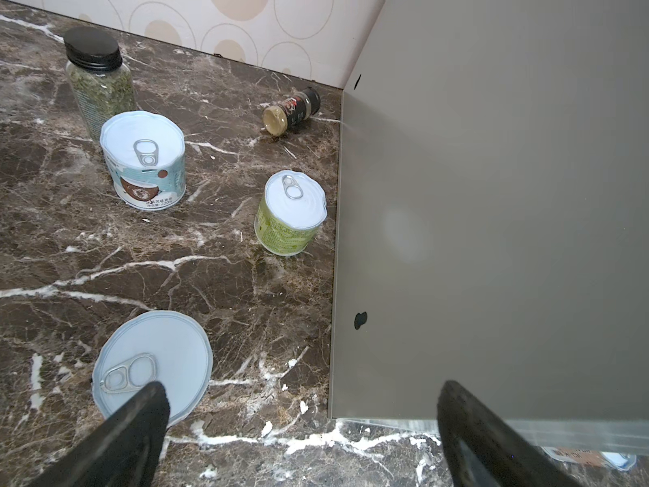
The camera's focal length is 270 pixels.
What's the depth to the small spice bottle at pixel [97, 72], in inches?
9.9in
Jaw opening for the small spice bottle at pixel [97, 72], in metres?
0.055m
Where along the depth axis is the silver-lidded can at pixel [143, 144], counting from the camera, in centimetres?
27.0cm
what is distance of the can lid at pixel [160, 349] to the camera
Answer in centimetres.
19.8cm
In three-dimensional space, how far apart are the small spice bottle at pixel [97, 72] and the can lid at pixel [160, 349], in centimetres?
24.3cm
